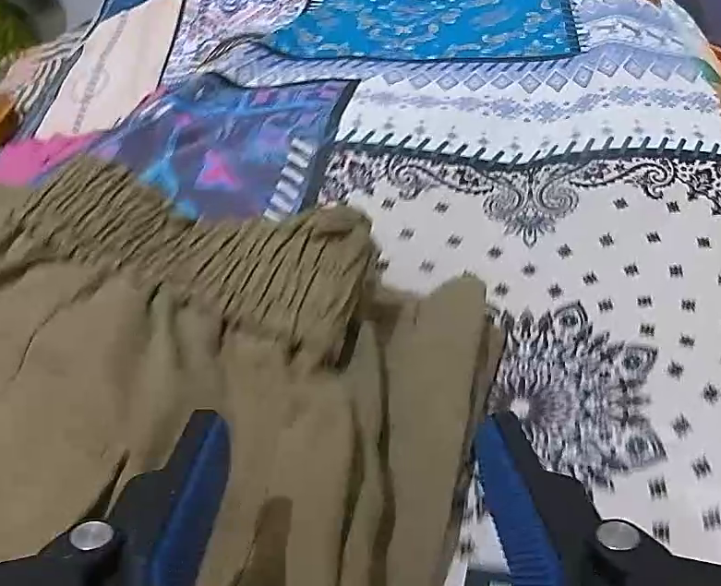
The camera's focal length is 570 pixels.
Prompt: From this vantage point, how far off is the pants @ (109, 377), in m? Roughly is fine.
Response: 0.18 meters or so.

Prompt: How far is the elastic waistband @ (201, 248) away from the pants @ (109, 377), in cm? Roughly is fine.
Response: Best guess: 7 centimeters.

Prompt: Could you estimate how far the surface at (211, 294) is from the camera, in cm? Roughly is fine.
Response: Estimated at 21 centimeters.

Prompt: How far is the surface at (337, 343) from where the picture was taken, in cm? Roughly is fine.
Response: It's about 19 centimeters away.

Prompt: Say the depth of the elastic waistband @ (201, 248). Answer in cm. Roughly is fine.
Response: 22 centimeters.

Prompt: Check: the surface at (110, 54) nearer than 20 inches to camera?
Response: no

